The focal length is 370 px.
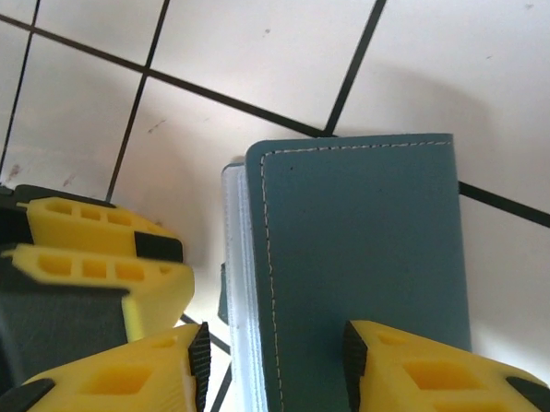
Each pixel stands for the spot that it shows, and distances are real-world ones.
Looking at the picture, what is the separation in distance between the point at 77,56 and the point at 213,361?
0.178m

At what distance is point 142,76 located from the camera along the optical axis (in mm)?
179

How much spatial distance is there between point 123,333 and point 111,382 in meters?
0.051

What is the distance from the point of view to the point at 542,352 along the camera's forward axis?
0.367ft

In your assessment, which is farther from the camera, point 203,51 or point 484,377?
point 203,51

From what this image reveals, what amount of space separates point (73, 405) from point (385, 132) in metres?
0.118

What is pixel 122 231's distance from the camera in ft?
0.495

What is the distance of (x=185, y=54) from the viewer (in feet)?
0.550

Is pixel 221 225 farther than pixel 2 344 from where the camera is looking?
Yes

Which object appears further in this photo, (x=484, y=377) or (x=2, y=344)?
(x=2, y=344)

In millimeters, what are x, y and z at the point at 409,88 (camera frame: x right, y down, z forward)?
(47, -41, 127)

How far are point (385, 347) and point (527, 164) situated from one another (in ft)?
0.259

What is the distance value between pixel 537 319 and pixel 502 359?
0.055 feet

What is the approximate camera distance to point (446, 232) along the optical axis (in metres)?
0.109

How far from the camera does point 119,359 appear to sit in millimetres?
71

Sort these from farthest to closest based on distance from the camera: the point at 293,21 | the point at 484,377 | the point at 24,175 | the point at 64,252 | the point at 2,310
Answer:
the point at 24,175, the point at 293,21, the point at 64,252, the point at 2,310, the point at 484,377

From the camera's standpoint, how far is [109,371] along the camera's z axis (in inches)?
2.74

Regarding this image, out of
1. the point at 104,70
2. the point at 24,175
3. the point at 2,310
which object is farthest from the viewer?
the point at 24,175

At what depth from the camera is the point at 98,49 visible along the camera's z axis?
0.192m

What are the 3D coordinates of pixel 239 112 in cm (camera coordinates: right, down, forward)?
(-1.5, -4.0, 15.6)

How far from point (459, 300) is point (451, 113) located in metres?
0.060

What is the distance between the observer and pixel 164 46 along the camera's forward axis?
0.567 ft

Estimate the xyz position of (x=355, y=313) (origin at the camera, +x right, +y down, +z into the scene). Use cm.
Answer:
(2.1, 2.9, 9.7)
